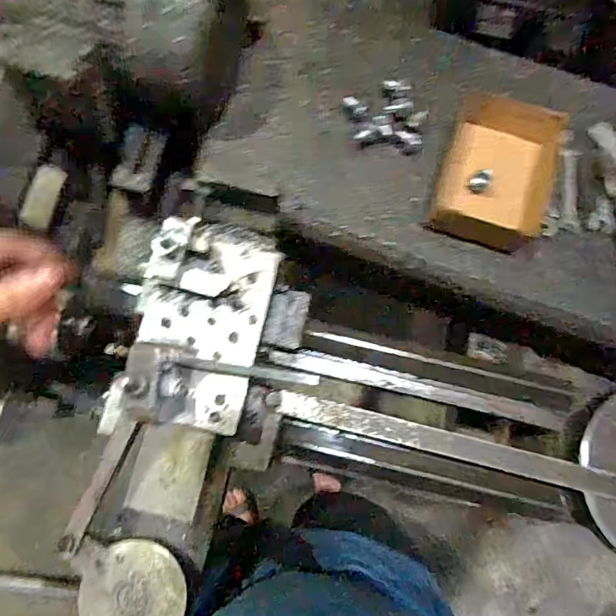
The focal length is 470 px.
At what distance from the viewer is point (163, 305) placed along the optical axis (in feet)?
1.472

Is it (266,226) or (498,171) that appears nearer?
(266,226)

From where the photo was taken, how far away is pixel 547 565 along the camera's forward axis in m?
1.253

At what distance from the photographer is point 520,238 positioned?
0.573 m

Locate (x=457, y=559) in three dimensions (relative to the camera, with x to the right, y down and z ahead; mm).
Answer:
(408, 689, 1288)

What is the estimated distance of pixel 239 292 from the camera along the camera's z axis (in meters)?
0.453

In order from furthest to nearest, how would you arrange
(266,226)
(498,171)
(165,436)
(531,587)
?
(531,587)
(498,171)
(266,226)
(165,436)

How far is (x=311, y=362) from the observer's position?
1.769 ft

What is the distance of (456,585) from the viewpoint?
1282mm

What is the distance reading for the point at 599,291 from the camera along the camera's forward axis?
0.583 meters

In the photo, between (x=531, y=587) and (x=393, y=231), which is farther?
(x=531, y=587)

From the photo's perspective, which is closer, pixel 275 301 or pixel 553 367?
pixel 275 301

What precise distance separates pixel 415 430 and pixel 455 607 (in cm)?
107.4

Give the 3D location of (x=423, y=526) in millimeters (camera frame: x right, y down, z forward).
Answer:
(322, 609, 1313)

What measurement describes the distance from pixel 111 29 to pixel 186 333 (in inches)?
14.20

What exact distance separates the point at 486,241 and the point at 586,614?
3.870 ft

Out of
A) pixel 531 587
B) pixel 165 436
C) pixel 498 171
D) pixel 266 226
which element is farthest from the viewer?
pixel 531 587

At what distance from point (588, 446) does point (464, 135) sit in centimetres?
37.2

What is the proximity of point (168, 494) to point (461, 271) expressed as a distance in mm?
412

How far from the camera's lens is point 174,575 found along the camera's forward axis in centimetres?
42.5

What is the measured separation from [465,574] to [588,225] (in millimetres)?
1082

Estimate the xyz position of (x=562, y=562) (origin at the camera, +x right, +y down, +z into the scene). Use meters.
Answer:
(0.666, 0.668, 1.246)

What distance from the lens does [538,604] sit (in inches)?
48.93
